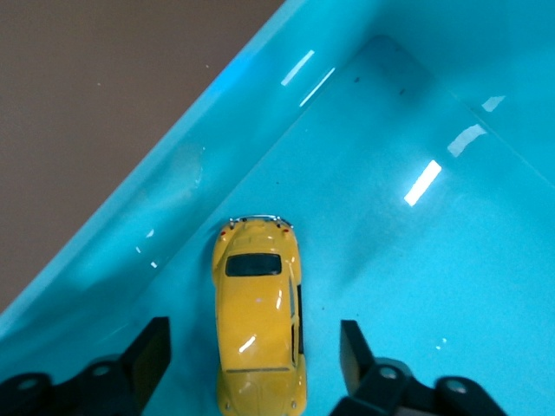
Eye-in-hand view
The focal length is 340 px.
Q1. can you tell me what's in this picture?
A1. a yellow toy car sits in a shiny blue bin between two black gripper fingers, with a plain brown surface outside the bin.

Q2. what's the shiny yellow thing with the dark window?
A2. a toy beetle car

Q3. Could you estimate how far point <36, 42> is from the camera?
A3. That's 190 mm.

Q4. Give me the direct distance from the turquoise bin near <416, 277> to the yellow beetle car near <258, 295>.
A4. Straight line: 95 mm.

